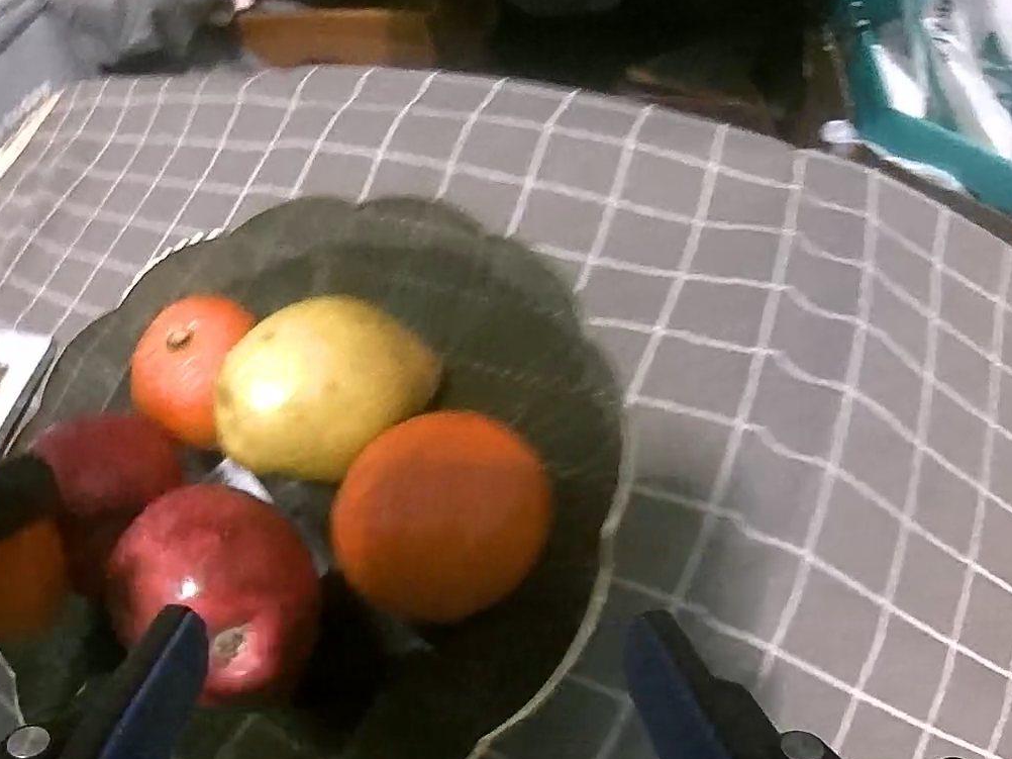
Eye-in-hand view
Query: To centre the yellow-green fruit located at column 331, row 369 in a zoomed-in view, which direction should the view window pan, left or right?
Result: left
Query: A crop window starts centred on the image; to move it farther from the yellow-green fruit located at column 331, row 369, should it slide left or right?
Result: right
